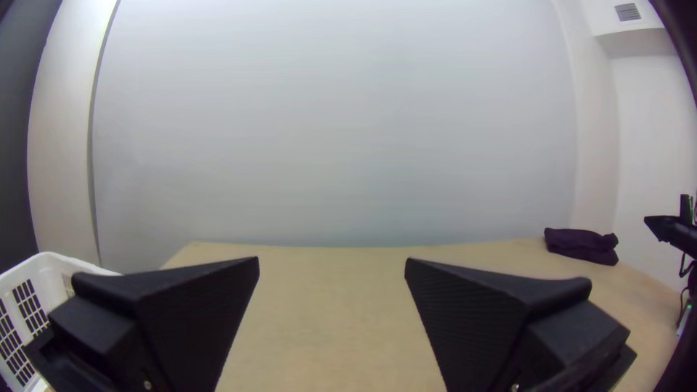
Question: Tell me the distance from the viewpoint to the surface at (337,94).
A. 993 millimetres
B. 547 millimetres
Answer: B.

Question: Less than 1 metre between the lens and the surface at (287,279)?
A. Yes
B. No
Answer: A.

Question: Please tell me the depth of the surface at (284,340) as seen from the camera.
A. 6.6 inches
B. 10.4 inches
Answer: B.

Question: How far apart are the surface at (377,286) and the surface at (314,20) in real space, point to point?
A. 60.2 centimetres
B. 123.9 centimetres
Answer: A.

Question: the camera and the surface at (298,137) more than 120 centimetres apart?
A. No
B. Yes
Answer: A.

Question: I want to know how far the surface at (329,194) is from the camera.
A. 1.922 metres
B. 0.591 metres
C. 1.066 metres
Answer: B.

